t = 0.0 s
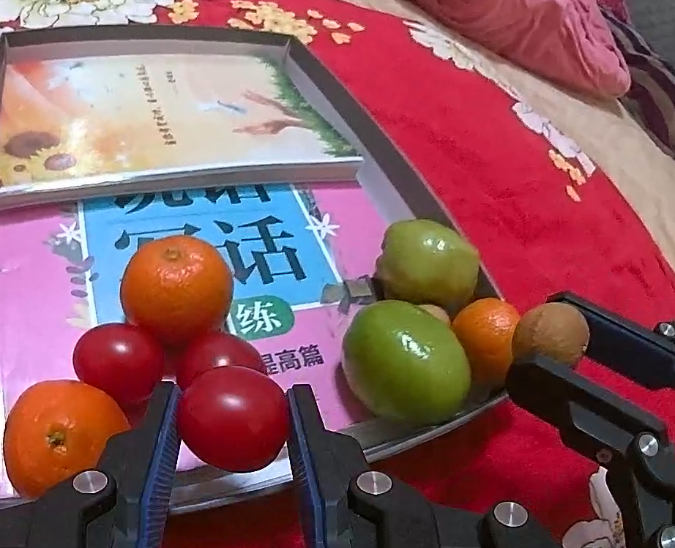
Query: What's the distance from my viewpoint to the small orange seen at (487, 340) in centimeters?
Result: 17.6
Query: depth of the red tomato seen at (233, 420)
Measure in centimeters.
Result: 10.0
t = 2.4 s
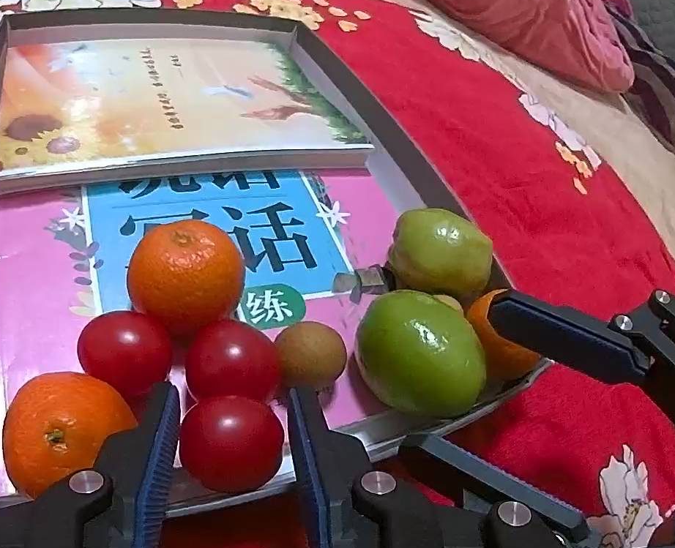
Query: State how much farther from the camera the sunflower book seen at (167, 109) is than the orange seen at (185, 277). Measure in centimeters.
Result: 8.2
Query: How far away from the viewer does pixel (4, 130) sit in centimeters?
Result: 16.5
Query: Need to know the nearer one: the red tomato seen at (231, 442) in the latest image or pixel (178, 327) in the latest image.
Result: red tomato seen at (231, 442) in the latest image
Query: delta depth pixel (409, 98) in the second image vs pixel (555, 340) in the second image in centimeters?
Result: 19.9
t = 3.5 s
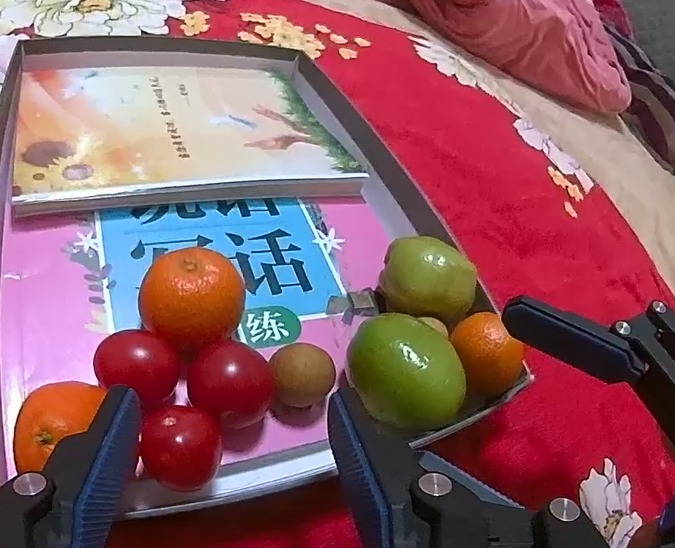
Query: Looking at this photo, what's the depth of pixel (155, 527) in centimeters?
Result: 12.8
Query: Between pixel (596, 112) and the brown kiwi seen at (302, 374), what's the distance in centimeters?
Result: 87.5
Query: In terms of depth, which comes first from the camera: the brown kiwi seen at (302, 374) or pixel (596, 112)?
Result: brown kiwi seen at (302, 374)
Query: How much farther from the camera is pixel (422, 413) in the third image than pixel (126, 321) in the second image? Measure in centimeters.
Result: 4.0
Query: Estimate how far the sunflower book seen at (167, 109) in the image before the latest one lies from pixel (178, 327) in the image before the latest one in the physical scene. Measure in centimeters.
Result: 13.8
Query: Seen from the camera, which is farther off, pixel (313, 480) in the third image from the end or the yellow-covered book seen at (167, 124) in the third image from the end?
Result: yellow-covered book seen at (167, 124) in the third image from the end
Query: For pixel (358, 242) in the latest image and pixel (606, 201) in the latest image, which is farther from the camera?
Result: pixel (606, 201) in the latest image
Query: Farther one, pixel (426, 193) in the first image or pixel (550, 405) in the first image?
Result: pixel (426, 193) in the first image
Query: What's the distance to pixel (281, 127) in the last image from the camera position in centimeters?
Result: 28.5
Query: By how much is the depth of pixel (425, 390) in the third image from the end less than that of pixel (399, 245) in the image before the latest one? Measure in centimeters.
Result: 4.9
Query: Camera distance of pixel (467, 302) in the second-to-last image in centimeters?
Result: 19.9
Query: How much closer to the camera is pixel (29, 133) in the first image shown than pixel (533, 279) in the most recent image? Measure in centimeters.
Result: 11.7
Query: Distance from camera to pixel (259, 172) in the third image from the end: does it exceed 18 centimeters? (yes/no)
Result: yes
